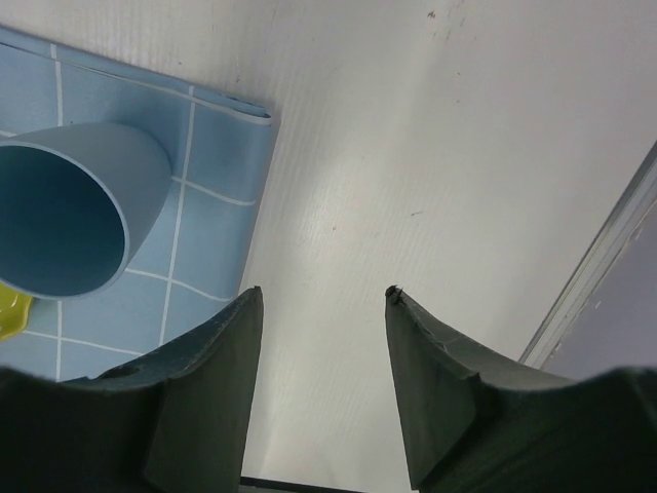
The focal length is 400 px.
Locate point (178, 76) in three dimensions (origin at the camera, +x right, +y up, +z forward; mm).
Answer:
(-94, 107, 248)

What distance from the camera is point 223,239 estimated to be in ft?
0.955

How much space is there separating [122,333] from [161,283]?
0.064 metres

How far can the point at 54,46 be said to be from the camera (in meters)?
0.236

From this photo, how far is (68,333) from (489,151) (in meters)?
0.361

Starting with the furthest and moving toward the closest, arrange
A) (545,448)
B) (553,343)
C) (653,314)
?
(553,343)
(653,314)
(545,448)

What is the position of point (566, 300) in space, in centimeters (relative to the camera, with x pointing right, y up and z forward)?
(20.4, -4.5, 34.1)

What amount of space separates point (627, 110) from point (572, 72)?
50 mm

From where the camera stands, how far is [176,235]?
29.3cm

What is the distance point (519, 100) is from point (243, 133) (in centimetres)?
18.2

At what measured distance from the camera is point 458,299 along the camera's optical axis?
333mm

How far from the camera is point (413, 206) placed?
0.965ft

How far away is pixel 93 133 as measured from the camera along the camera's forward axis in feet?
0.660

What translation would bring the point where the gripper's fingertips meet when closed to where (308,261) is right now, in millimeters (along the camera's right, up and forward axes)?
(-14, 6, 162)

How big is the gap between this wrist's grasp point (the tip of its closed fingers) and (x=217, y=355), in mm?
68

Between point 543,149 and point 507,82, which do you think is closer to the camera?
point 507,82

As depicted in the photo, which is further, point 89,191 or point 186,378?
point 89,191

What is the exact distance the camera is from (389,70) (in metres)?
0.252

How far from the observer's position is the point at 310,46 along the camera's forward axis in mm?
244

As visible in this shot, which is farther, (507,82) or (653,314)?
(653,314)

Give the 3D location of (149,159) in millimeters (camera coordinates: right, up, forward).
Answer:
(-102, 50, 226)

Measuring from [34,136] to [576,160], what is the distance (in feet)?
1.060

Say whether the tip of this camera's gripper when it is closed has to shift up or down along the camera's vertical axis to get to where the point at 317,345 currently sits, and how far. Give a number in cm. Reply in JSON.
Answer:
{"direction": "down", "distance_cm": 6.8}

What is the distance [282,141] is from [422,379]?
0.211m

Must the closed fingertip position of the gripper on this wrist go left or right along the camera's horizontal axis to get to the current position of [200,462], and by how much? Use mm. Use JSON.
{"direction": "left", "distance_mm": 22}

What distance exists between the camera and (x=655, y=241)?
1.100ft

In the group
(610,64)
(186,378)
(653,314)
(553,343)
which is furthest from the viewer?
(553,343)
